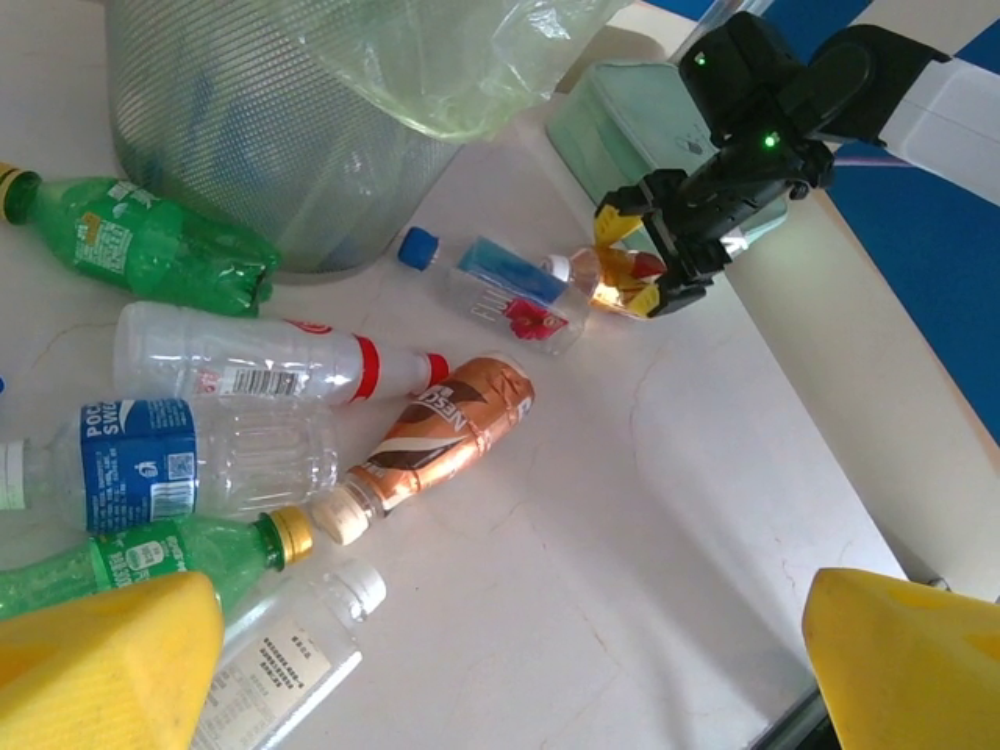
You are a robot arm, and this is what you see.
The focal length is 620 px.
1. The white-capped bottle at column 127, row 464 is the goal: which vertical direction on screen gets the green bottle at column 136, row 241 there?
Down.
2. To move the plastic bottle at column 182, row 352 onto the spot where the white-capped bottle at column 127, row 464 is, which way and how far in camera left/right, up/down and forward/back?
0.3 cm to the left, 5.3 cm down, 4.3 cm back.
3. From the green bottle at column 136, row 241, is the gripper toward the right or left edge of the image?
Right.
